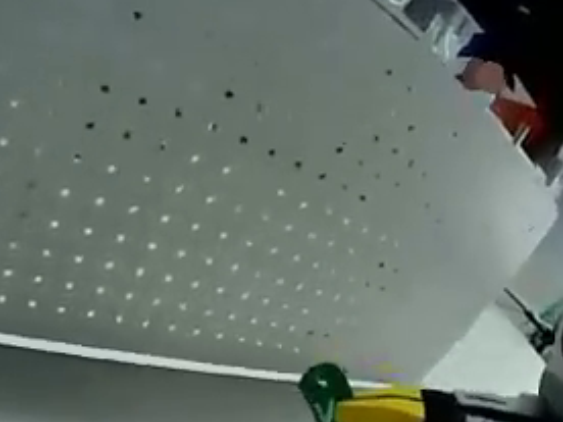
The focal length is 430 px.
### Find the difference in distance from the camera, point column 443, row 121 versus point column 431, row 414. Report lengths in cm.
19.5 cm

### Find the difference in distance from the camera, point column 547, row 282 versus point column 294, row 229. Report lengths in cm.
377.1 cm

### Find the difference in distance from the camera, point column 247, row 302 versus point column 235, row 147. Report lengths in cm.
8.3 cm

